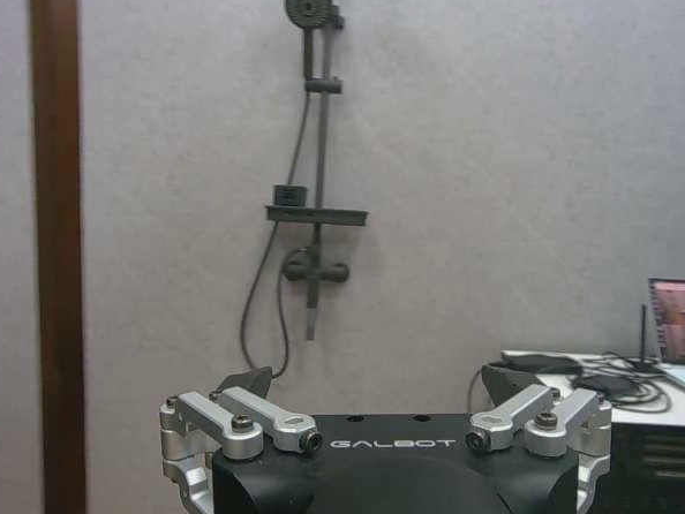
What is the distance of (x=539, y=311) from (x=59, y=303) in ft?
4.023

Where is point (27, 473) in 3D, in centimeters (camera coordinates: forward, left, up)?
(143.7, 99.9, -68.7)

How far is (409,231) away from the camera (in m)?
1.336

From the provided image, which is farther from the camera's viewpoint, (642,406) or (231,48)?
(231,48)

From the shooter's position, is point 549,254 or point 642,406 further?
point 549,254

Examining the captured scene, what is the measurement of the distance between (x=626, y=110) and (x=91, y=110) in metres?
1.548

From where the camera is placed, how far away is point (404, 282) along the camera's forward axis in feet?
4.418

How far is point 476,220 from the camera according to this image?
1329mm

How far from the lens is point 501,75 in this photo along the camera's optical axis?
1.300 metres

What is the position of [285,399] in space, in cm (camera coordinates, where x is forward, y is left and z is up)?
(137.7, 17.3, -43.5)

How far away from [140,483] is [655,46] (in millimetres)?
2016

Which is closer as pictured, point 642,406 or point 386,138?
point 642,406

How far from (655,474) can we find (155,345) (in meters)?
1.309

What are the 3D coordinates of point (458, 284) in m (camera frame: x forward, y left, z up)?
(1.342, -0.345, -0.081)

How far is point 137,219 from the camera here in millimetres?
1356

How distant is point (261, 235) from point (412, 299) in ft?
1.589

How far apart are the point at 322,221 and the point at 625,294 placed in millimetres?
933

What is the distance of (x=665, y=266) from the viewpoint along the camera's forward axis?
52.07 inches

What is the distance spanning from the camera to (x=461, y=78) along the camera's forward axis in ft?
4.277

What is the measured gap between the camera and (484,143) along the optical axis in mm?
1314

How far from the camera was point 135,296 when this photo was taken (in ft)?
4.496
